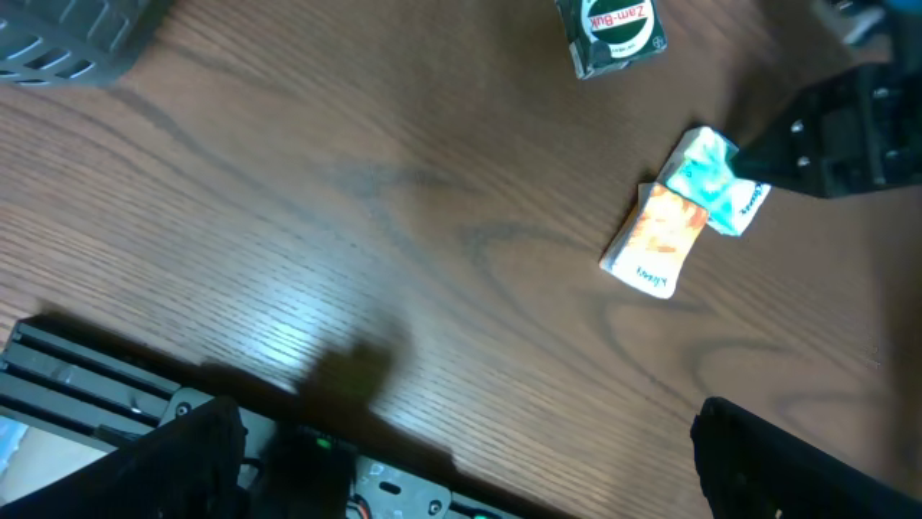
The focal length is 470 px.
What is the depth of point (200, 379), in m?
0.33
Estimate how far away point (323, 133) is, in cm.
32.7
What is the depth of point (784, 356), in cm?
39.9
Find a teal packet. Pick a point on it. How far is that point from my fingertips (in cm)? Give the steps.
Where the fingertips would meet: at (459, 426), depth: about 9.5 cm
Teal packet: at (696, 173), depth: about 34.2 cm
Ahead = object depth - fingertip depth = 34.2 - 9.5 = 24.7 cm
Right of the fingertips: about 17.2 cm
Down from the fingertips: about -9.7 cm
Total distance = sqrt(ahead^2 + right^2 + down^2) = sqrt(24.7^2 + 17.2^2 + (-9.7)^2) = 31.6 cm
